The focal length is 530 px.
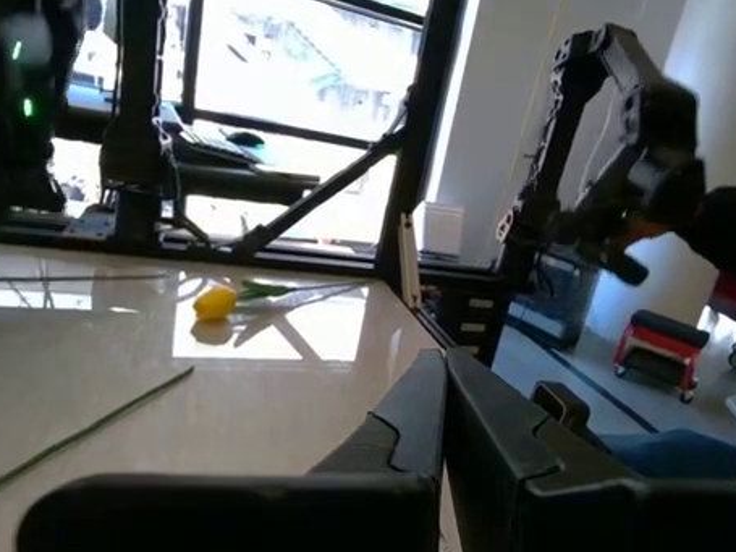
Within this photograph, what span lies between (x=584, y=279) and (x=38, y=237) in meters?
3.23

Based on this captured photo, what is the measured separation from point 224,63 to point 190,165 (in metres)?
2.35

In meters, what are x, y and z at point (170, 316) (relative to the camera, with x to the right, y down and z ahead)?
(-0.211, 0.044, 0.574)

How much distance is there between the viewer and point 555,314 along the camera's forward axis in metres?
3.43

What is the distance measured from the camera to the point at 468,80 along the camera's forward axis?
329.0cm

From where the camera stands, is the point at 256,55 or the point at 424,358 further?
the point at 256,55

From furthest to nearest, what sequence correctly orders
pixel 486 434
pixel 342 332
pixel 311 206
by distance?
pixel 311 206 → pixel 342 332 → pixel 486 434

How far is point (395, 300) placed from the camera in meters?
0.77

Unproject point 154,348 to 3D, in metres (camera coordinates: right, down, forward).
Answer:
(-0.199, 0.068, 0.500)

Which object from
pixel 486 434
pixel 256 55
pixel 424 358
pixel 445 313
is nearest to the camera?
pixel 486 434

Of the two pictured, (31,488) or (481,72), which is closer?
(31,488)

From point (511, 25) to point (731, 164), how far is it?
169.3 cm

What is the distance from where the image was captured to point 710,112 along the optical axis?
3.21m

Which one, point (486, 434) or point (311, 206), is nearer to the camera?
point (486, 434)

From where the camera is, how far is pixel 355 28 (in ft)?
10.53

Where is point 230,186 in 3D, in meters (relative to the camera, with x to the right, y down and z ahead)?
(-0.288, -0.187, 1.125)

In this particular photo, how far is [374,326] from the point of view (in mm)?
664

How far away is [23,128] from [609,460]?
19.21 inches

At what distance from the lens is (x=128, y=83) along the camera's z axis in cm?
64.0

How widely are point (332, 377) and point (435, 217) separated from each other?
3.08 m

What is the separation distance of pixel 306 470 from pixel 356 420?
8.4 centimetres

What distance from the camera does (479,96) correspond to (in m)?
3.33

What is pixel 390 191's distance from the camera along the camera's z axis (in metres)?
0.84
